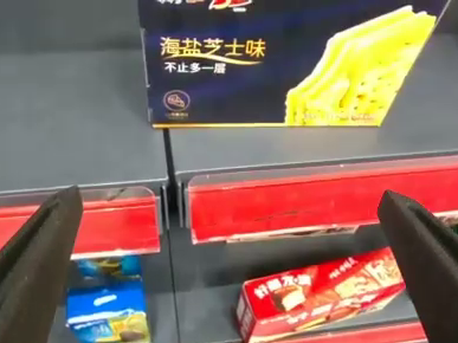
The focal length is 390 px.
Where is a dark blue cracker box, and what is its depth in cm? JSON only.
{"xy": [260, 63], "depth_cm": 22.1}
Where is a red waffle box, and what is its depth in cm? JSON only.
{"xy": [297, 299], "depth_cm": 51.5}
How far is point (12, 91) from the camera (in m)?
0.280
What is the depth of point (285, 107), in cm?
24.9
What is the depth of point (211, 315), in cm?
61.2
